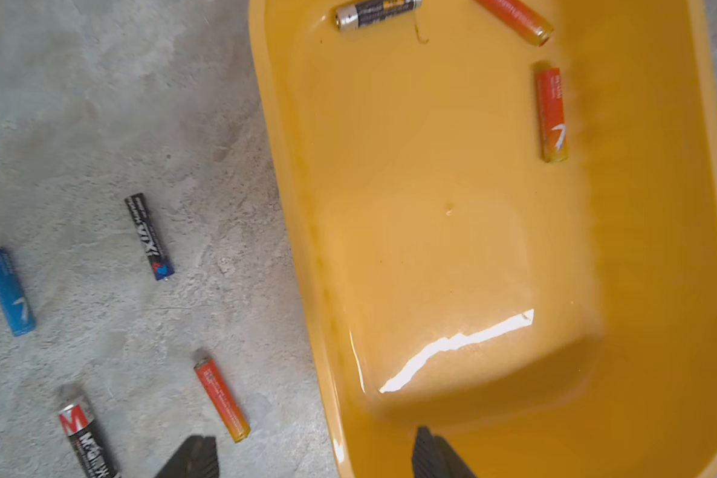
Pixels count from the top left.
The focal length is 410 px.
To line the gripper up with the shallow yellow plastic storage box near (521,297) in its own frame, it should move 106 mm to the right and 44 mm down.
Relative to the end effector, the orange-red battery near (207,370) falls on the left.
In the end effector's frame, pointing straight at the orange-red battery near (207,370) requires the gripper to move down.
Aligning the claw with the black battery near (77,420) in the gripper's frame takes 120 mm to the left and 87 mm down.
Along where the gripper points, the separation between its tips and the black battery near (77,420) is 75 mm.
